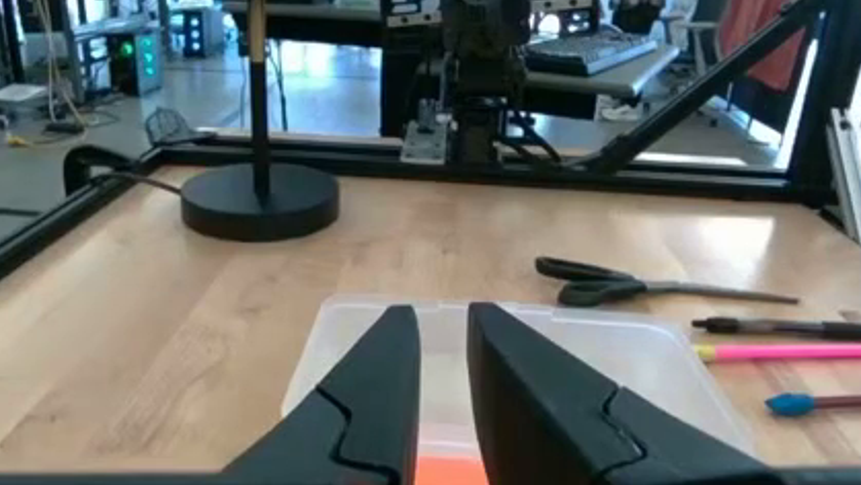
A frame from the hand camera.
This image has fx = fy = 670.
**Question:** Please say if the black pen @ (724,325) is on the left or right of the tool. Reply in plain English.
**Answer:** Confirmed: right.

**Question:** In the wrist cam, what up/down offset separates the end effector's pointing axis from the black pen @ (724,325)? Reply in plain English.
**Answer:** Jog 7.3 in down.

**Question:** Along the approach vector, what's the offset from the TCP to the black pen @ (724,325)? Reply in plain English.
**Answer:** The black pen @ (724,325) is 12.7 in ahead.

